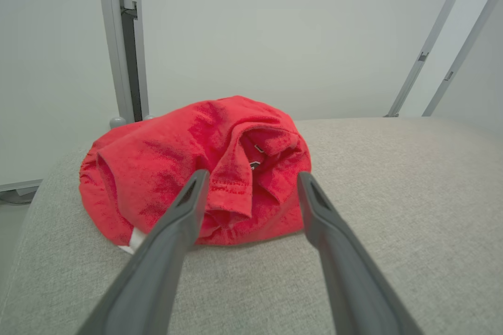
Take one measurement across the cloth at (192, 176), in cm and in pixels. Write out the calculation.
True span ~ 19.3 cm
Edges: (81, 194), (309, 158)
Apparent span = sqrt((309 - 81)**2 + (194 - 158)**2) = 231 px
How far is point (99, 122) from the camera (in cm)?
56.1
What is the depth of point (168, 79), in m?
0.572
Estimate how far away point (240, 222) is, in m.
0.163
